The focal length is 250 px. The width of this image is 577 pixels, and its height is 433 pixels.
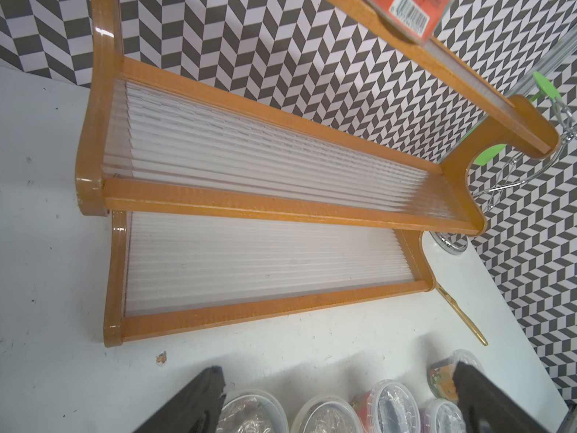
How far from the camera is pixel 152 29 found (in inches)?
15.85

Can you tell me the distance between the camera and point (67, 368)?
0.242 meters

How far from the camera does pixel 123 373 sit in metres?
0.251

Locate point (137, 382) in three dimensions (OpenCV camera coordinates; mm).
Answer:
(-141, 149, 250)

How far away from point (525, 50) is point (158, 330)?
2.938ft

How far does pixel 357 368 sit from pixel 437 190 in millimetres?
301

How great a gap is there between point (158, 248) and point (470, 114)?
2.702 ft

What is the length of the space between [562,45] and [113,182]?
94.3 centimetres

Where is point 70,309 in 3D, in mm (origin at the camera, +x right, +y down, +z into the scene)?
(-205, 85, 266)

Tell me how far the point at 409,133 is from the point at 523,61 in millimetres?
309

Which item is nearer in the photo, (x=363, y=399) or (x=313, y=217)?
(x=313, y=217)

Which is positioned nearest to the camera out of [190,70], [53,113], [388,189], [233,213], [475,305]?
[233,213]

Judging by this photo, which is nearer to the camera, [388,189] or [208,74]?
[388,189]

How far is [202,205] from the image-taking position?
188 millimetres

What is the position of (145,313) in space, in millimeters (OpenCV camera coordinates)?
(-147, 97, 279)

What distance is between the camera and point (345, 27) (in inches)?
17.46

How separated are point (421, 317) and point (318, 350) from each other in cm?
23.6

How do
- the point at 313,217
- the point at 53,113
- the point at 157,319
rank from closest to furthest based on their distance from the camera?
the point at 313,217 < the point at 157,319 < the point at 53,113

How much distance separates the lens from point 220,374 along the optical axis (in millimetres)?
95

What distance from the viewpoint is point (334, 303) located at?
350 millimetres

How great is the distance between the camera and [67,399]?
0.231 m

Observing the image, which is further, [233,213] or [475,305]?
[475,305]

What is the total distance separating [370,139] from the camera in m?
0.656
